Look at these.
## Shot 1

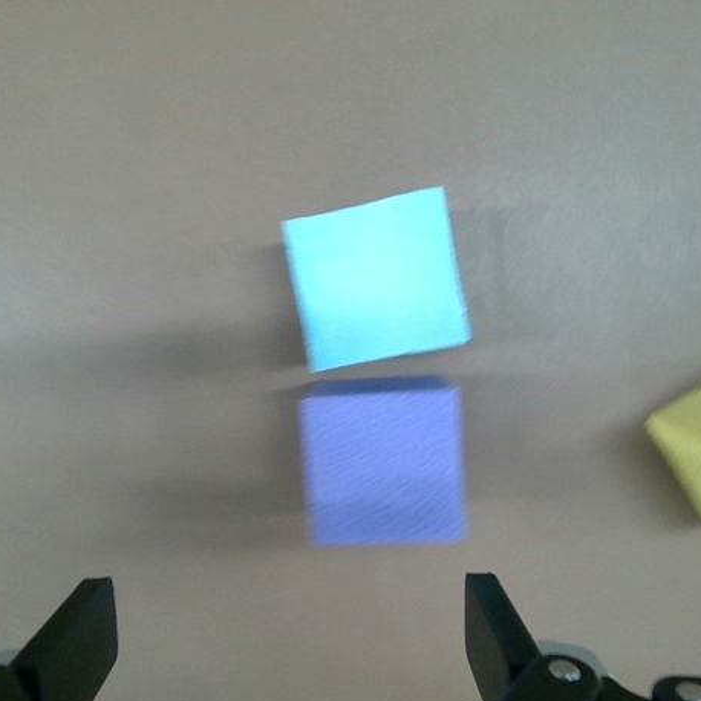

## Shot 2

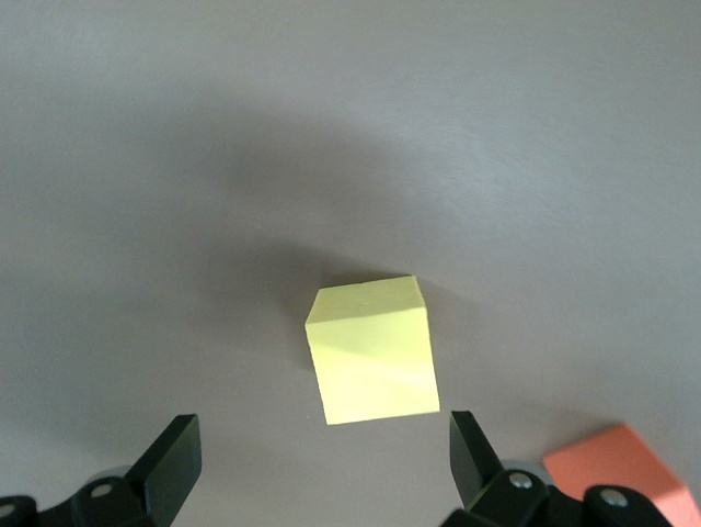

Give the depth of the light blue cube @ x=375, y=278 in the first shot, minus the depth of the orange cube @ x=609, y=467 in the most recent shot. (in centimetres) -3.6 centimeters
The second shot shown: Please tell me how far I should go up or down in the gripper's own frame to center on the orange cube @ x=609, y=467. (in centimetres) Down by 7.7 centimeters
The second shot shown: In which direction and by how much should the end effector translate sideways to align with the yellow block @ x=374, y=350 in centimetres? Right by 2.2 centimeters
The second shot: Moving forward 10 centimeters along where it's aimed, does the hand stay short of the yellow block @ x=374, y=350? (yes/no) No
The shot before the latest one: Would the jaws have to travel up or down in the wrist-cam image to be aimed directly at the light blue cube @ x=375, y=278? Up
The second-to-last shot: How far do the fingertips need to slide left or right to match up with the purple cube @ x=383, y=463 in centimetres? Right by 3.2 centimeters
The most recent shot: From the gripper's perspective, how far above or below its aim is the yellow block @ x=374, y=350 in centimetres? Up by 1.0 centimeters
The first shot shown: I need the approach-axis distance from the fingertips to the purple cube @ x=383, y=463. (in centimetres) About 7.0 centimeters
